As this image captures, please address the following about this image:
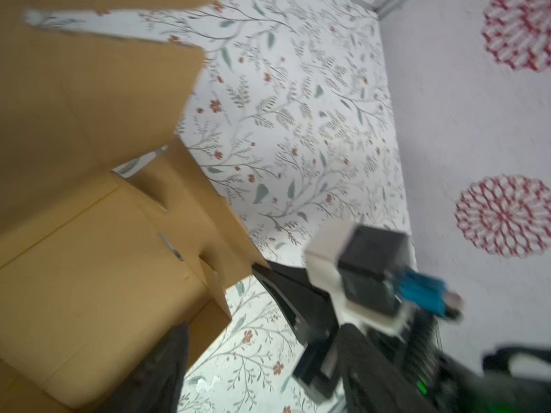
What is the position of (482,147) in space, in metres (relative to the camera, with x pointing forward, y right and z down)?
(0.531, 0.459, -0.122)

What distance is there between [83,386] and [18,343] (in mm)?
64

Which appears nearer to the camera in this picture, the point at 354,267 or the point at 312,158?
the point at 354,267

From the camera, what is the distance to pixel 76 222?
0.203m

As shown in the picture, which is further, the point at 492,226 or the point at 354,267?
the point at 492,226

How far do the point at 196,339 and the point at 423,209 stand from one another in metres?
0.638

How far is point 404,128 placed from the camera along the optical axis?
63.8cm

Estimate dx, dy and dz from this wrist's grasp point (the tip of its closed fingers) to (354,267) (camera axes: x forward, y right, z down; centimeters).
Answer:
(1.2, 4.0, -2.3)

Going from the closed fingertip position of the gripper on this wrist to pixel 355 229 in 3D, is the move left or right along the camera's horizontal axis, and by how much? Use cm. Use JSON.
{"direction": "right", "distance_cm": 4.5}

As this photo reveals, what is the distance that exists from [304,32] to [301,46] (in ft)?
0.091

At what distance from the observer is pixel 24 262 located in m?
0.182

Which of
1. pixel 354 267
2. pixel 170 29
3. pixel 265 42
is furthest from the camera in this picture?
pixel 265 42

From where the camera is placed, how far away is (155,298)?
0.237 m

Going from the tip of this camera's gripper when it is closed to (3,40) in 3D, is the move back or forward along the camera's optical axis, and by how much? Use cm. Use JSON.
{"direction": "back", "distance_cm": 4.0}

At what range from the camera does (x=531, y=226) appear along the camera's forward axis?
1.634 ft

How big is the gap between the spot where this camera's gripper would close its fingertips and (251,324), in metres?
0.236

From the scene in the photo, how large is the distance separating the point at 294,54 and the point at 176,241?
0.339 m

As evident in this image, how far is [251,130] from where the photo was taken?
328mm

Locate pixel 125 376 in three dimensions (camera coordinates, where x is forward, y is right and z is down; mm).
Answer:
(219, -145, 154)

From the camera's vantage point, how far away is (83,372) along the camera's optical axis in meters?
0.201

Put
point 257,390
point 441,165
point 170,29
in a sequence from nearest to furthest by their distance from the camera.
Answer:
point 170,29
point 257,390
point 441,165

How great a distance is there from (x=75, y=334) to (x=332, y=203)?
37.4 centimetres

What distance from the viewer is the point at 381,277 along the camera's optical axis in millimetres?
101

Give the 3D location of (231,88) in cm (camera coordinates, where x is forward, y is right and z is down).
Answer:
(31.3, -6.1, -15.1)

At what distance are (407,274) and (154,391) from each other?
10.5 cm

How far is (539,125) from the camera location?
0.463 m

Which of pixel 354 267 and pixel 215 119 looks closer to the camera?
pixel 354 267
